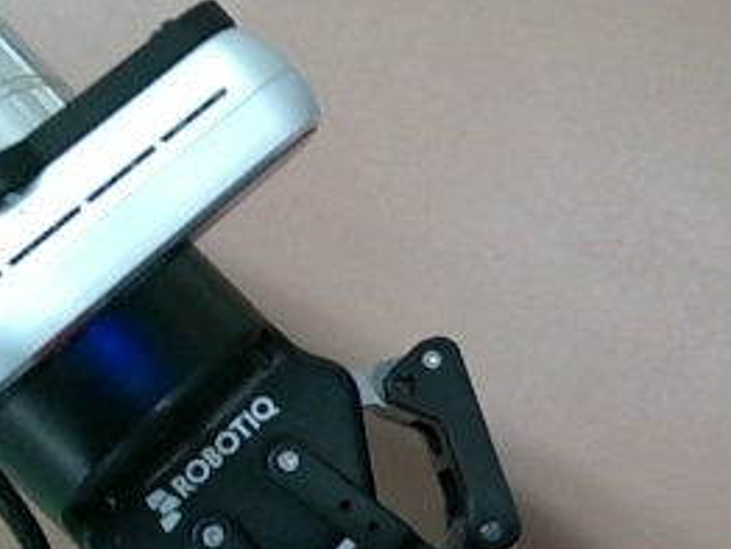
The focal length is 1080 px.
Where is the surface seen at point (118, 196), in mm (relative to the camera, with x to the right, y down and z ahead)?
(-51, -16, 232)

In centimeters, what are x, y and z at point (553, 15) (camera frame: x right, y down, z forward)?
(9.7, -13.2, 55.1)

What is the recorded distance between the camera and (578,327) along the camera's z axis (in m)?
0.51

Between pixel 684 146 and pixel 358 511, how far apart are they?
1.035ft

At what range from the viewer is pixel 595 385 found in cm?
50.1

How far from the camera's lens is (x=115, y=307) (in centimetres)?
24.8

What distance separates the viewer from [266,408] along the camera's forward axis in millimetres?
266

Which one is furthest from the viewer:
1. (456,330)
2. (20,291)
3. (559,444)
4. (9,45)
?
(456,330)

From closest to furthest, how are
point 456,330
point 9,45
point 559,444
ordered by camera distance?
point 9,45 < point 559,444 < point 456,330

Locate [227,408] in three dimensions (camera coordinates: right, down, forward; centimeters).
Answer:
(-3.3, 3.3, 26.4)

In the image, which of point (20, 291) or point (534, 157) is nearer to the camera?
point (20, 291)

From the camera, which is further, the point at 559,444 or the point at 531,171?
the point at 531,171

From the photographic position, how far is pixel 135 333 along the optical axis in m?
0.25

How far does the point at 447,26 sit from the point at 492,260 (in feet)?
0.43

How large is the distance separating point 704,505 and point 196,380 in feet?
0.98

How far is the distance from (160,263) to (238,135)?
0.03 meters

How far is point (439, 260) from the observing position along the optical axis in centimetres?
54.5

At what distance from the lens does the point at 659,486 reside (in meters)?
0.48

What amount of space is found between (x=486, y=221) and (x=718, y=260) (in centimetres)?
11.5

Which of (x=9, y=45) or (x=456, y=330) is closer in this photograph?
(x=9, y=45)

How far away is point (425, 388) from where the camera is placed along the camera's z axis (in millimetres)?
295

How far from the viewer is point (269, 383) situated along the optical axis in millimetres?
267

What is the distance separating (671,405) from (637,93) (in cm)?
15.5
